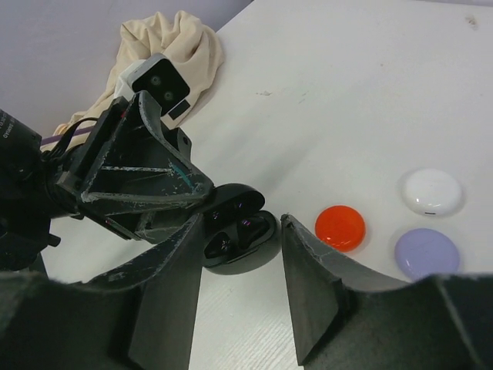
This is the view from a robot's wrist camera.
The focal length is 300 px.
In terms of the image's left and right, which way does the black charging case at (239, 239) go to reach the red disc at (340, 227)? right
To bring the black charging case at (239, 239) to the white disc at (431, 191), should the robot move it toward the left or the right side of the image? right
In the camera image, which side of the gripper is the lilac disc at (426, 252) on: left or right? right
